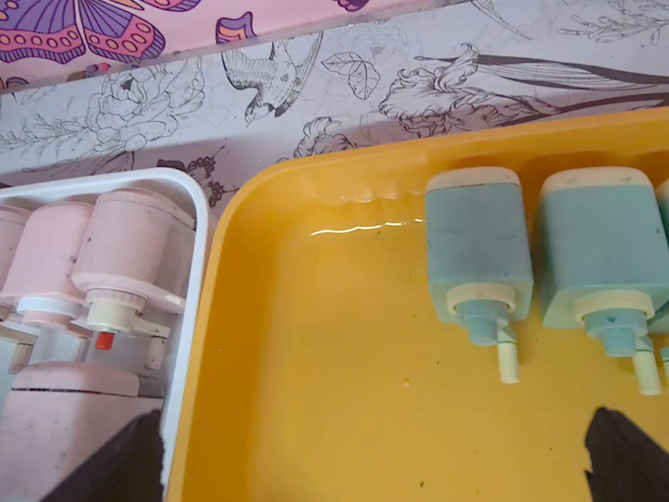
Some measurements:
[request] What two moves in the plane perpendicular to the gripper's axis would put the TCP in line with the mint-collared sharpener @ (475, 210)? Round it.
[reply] Right 0.05 m, down 0.03 m.
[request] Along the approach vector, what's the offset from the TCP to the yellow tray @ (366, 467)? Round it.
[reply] 0.11 m.
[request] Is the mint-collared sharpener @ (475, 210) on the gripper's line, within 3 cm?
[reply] No.
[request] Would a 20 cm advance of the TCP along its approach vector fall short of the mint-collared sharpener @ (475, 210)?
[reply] No.
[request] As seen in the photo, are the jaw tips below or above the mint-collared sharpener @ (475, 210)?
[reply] Below.
